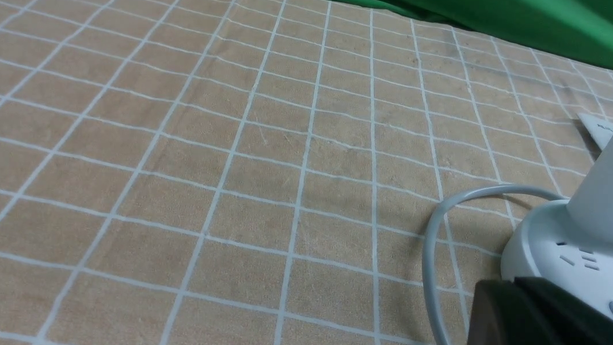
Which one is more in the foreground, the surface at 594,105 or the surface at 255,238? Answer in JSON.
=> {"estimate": "surface at 255,238"}
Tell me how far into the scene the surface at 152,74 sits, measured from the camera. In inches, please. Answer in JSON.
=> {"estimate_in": 18.2}
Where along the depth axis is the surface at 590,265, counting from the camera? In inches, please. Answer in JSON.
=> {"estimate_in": 11.5}
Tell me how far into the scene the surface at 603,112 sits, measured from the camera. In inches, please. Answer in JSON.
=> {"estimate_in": 22.1}
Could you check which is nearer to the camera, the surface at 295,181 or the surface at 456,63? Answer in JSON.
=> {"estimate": "surface at 295,181"}
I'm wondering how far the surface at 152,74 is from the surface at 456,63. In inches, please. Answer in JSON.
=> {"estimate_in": 13.3}
